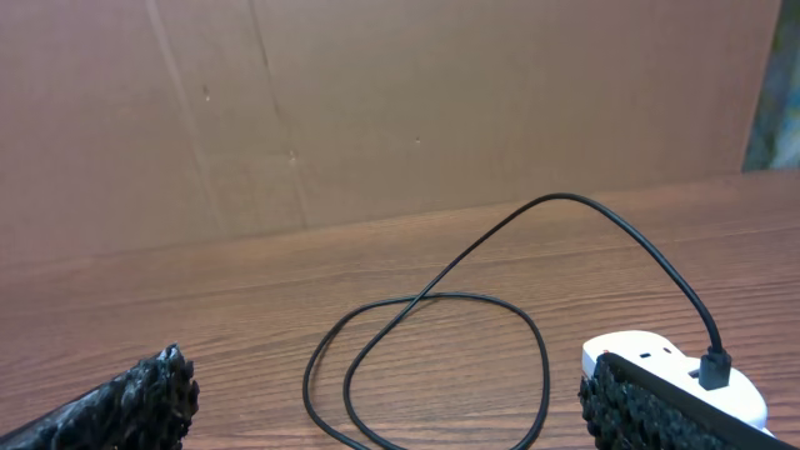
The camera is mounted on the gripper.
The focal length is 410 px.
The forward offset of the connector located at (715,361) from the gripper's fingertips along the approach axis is 4 inches.
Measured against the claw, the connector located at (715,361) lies right.
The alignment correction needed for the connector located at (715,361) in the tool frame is 7 inches right and 3 inches down.
